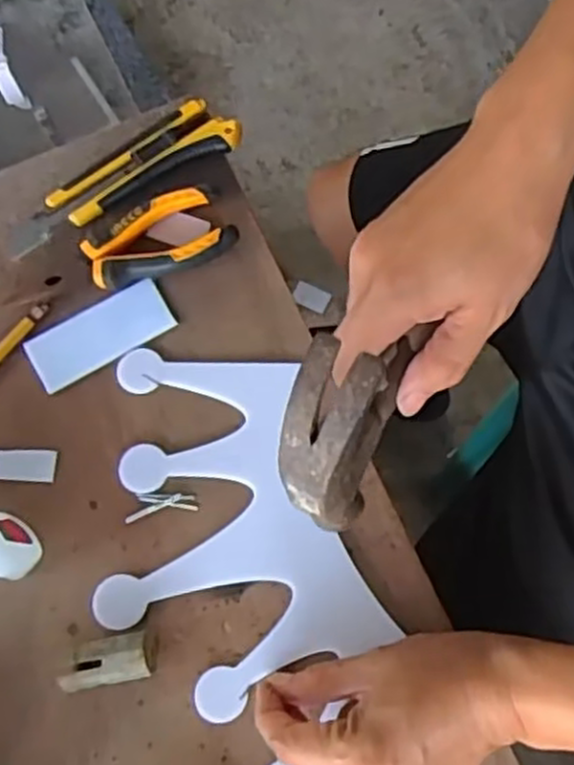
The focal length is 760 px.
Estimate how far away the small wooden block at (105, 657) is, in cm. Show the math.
Opposite edges: (57, 678), (153, 660)
Actual size across the line of sight ≈ 5.7 cm
Size in the image = sqrt((153 - 57)^2 + (678 - 660)^2) = 98 px
Depth = focal length * actual size / size in the image = 760 * 5.7 / 98 = 44.2 cm
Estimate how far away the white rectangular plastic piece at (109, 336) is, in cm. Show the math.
Opposite edges: (34, 370), (164, 298)
Actual size across the line of sight ≈ 9.8 cm
Size in the image = sqrt((164 - 34)^2 + (370 - 298)^2) = 149 px
Depth = focal length * actual size / size in the image = 760 * 9.8 / 149 = 50.0 cm
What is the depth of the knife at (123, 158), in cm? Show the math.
Opposite edges: (45, 207), (204, 99)
Actual size across the line of sight ≈ 13.0 cm
Size in the image = sqrt((204 - 45)^2 + (207 - 99)^2) = 192 px
Depth = focal length * actual size / size in the image = 760 * 13.0 / 192 = 51.5 cm
